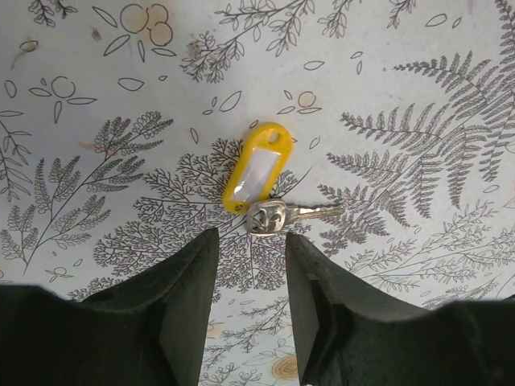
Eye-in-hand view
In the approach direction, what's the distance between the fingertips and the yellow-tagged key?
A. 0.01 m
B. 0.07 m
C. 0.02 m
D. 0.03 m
D
